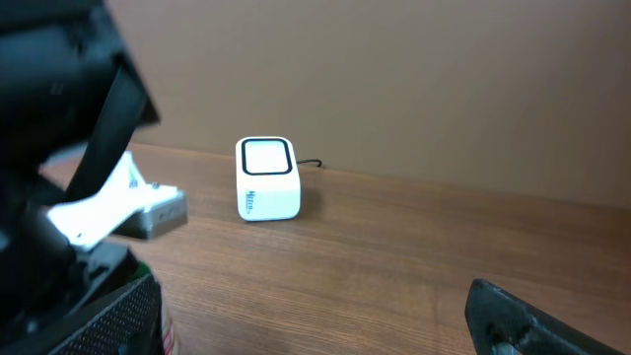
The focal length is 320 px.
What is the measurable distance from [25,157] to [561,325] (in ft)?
0.575

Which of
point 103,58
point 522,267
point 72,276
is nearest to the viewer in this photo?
point 103,58

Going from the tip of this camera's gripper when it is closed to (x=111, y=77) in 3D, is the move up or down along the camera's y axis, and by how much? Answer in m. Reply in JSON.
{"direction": "up", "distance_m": 0.073}

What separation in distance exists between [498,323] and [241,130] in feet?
2.031

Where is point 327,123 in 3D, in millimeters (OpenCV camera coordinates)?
(29, -100, 609)

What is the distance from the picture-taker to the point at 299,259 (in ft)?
1.280

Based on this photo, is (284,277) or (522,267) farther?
(522,267)

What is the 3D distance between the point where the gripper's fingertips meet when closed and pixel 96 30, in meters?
0.122

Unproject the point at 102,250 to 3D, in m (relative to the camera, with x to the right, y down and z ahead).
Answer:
(-0.111, 0.039, 0.167)

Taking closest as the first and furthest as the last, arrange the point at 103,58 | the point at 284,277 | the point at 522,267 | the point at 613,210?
the point at 103,58, the point at 284,277, the point at 522,267, the point at 613,210

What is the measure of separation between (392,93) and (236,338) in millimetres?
452

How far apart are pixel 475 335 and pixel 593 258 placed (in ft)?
1.557

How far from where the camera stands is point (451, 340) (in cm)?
29.9

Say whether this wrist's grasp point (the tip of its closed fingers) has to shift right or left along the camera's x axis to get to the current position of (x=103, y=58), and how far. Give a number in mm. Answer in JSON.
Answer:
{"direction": "left", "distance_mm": 79}

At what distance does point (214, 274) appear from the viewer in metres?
0.358

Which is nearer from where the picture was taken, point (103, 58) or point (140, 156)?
point (103, 58)

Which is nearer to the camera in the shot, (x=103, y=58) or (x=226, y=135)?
(x=103, y=58)

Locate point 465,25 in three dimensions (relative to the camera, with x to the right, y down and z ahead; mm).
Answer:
(240, -236, 496)

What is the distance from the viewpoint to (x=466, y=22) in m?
0.494

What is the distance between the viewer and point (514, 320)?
7.3 cm

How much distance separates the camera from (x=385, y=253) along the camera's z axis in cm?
41.0

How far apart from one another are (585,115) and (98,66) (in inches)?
25.91

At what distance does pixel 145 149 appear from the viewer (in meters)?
0.677

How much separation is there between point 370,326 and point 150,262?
25.6 centimetres

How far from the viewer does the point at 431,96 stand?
1.802 feet

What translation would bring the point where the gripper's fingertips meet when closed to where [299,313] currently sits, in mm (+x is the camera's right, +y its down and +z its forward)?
(-13, 101, 223)

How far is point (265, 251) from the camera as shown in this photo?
1.313 ft
